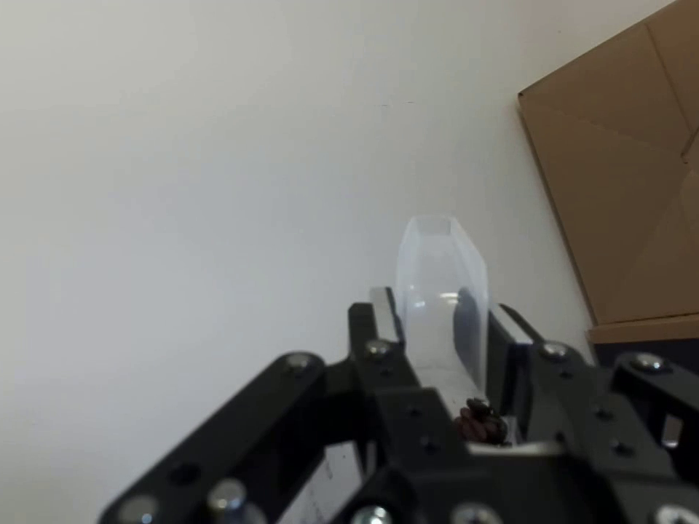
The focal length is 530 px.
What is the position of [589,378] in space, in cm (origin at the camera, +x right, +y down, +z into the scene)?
(4.8, 2.4, 11.0)

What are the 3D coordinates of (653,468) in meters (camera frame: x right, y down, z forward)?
(0.045, 0.031, 0.082)

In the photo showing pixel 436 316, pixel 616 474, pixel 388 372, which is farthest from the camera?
pixel 436 316

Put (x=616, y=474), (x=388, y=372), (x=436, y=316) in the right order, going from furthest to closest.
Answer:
(x=436, y=316) > (x=388, y=372) > (x=616, y=474)

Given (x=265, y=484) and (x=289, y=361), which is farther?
(x=289, y=361)

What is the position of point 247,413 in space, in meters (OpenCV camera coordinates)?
(-0.020, 0.029, 0.103)

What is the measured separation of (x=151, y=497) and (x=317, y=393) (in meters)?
0.04

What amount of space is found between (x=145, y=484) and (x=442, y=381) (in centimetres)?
9.5

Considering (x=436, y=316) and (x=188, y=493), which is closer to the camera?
(x=188, y=493)

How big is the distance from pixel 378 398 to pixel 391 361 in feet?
0.07

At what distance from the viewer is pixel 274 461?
102mm

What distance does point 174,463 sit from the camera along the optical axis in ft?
0.29

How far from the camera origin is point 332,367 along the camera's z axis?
125 millimetres

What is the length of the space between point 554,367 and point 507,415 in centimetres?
2.2

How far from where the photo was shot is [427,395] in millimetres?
102

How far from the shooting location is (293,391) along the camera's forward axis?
0.357 ft

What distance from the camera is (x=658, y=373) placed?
0.12m

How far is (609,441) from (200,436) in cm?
7.0

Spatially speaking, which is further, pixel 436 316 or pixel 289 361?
pixel 436 316

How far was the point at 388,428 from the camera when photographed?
9.3 cm

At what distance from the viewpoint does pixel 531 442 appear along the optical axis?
0.11 meters

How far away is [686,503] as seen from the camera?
2.94 inches
